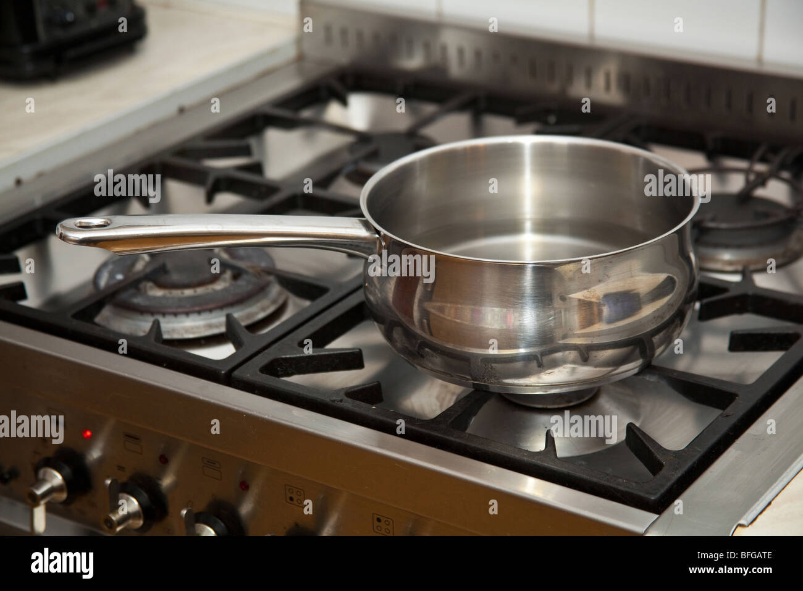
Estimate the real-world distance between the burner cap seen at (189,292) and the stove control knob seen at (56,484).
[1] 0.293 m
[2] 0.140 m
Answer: [2]
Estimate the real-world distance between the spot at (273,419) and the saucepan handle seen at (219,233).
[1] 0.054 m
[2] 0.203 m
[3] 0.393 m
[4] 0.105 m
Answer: [4]
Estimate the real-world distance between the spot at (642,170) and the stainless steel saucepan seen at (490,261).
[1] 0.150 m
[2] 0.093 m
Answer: [1]
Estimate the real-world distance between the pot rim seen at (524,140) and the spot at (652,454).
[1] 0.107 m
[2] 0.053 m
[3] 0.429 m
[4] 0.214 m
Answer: [4]
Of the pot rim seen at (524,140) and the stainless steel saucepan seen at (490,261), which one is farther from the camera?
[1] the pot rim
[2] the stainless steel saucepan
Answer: [1]
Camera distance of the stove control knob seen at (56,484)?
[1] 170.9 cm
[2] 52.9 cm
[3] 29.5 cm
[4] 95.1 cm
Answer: [4]
